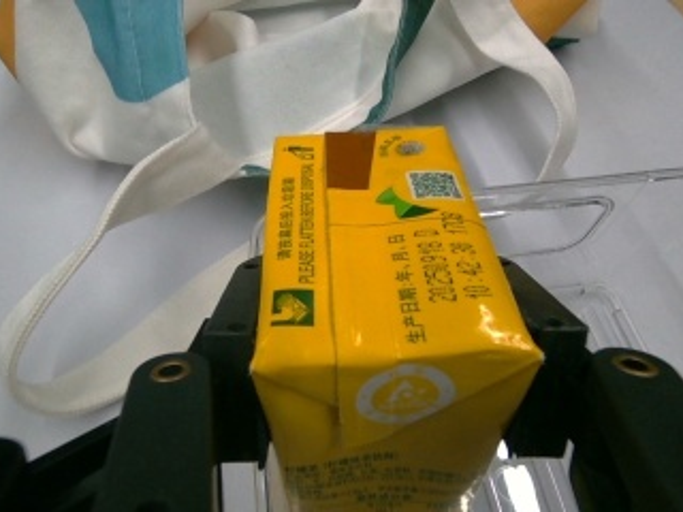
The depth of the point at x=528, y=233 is 23.3 centimeters.
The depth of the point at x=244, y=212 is 23.2 centimeters.
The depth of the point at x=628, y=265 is 22.4 centimeters.
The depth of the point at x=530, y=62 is 21.0 centimeters.
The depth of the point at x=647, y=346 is 20.1 centimeters.
